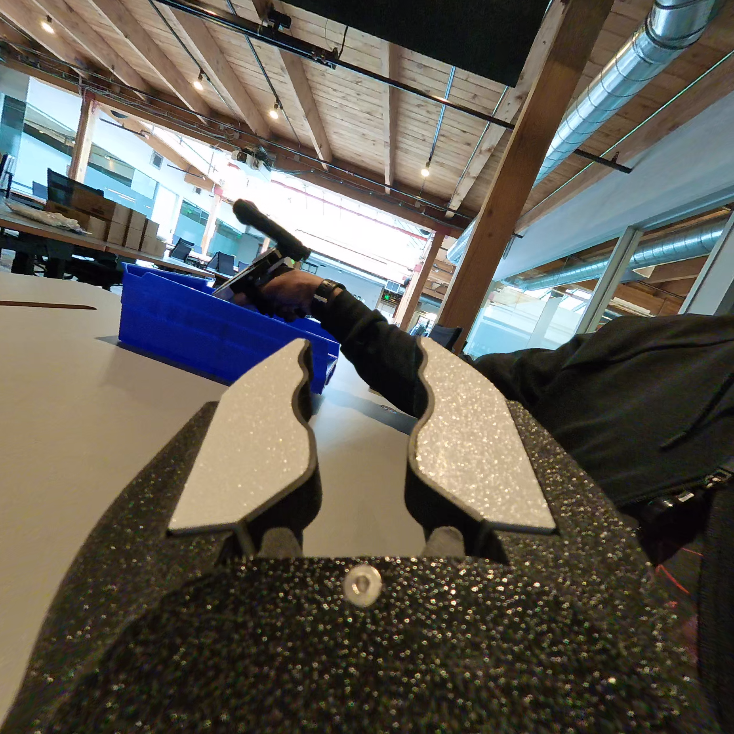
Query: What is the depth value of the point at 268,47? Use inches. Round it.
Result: 147
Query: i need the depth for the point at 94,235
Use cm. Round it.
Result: 212
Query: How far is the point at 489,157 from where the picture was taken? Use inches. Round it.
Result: 165
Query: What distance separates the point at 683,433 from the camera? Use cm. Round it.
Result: 24
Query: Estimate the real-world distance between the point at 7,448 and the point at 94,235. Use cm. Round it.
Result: 265
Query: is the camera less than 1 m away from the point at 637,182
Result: No.
